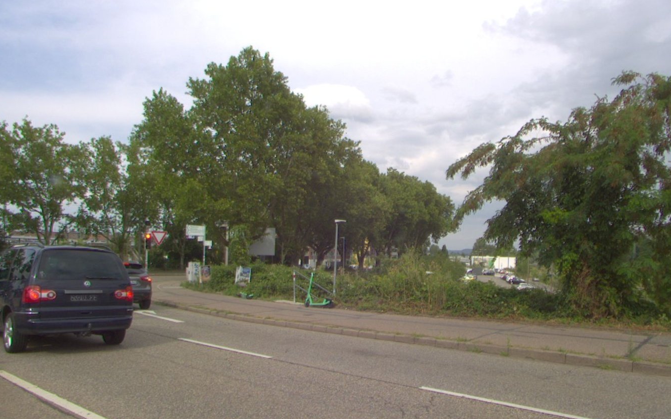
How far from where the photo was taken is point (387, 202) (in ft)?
225

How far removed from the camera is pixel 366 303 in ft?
51.0

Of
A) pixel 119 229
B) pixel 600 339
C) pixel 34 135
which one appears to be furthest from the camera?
pixel 119 229

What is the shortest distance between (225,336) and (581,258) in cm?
849

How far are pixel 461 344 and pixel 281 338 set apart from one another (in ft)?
12.2

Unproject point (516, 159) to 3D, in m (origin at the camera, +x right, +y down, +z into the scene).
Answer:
(4.31, -1.13, 11.64)

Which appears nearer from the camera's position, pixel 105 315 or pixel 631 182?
pixel 105 315

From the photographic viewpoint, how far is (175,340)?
31.9ft

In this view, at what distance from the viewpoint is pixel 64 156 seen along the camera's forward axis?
2135 inches

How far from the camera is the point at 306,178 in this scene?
159 feet

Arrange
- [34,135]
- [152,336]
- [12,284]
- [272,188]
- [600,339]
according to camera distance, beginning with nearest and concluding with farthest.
[12,284] → [600,339] → [152,336] → [272,188] → [34,135]

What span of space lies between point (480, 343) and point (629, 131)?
4429 mm

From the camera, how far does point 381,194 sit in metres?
71.3

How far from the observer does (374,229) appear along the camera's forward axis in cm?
6640

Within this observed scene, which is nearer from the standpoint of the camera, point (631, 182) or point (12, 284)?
point (12, 284)

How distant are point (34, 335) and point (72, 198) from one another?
49781 mm

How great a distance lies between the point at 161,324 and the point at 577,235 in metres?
10.4

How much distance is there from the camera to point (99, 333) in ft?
29.6

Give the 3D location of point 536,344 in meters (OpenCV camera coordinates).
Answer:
(3.71, 2.40, 8.75)

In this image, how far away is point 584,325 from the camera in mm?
10994

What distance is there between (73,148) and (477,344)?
2555 inches

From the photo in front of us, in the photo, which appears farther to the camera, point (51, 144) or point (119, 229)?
point (119, 229)

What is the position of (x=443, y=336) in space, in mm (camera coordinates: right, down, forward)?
(2235, 2529, 9928)
